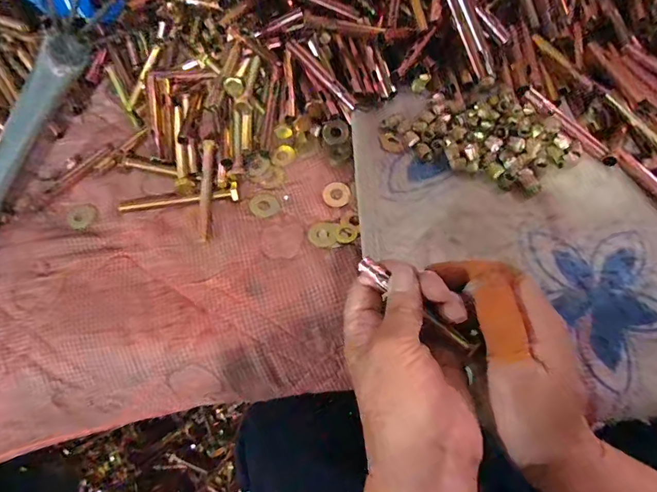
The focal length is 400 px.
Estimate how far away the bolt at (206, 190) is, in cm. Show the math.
Edges: (209, 139), (203, 241)
Real size ≈ 8.9 cm
Apparent size = √((209 - 203)² + (241 - 139)²) = 102 px
Depth = focal length × real size / apparent size = 400 × 8.9 / 102 = 34.9 cm
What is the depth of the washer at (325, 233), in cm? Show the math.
Edges: (307, 235), (336, 235)
Real size ≈ 2.4 cm
Apparent size = 336 - 307 = 29 px
Depth = focal length × real size / apparent size = 400 × 2.4 / 29 = 33.1 cm
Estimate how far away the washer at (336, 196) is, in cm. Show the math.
Edges: (321, 195), (351, 195)
Real size ≈ 2.6 cm
Apparent size = 351 - 321 = 30 px
Depth = focal length × real size / apparent size = 400 × 2.6 / 30 = 34.7 cm
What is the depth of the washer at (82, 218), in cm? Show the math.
Edges: (67, 217), (97, 217)
Real size ≈ 2.7 cm
Apparent size = 97 - 67 = 30 px
Depth = focal length × real size / apparent size = 400 × 2.7 / 30 = 36.0 cm
